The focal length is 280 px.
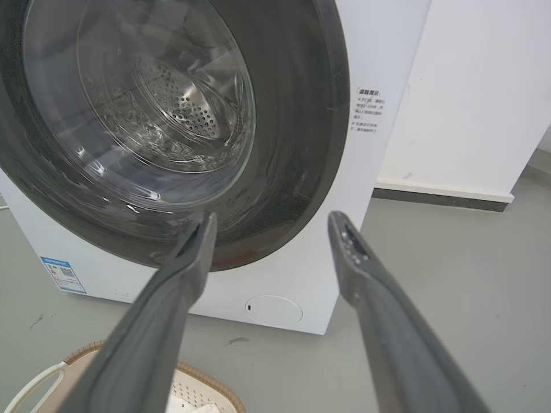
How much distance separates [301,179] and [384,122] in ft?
0.373

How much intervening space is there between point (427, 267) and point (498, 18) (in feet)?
2.075

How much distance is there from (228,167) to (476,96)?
74.1 cm

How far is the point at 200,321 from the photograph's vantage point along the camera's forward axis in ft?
2.104

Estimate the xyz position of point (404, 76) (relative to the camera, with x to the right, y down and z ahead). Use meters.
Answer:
(0.131, -0.133, 0.287)

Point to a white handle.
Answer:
[31, 386]

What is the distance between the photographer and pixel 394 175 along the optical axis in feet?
3.090

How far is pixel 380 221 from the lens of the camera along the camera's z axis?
0.922 m

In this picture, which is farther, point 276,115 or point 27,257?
point 27,257

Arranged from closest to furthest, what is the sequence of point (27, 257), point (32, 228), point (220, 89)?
point (220, 89) → point (32, 228) → point (27, 257)

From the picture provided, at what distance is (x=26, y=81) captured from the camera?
341 millimetres

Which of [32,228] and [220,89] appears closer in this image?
[220,89]

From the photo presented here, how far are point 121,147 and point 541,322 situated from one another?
3.150 feet

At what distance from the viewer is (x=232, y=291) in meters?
0.566

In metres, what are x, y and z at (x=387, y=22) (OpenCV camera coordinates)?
(0.106, -0.175, 0.265)

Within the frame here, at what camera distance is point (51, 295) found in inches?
26.46

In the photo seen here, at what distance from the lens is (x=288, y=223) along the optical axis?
1.141ft

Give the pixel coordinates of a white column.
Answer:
[475,97]

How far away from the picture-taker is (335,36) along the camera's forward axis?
0.740ft
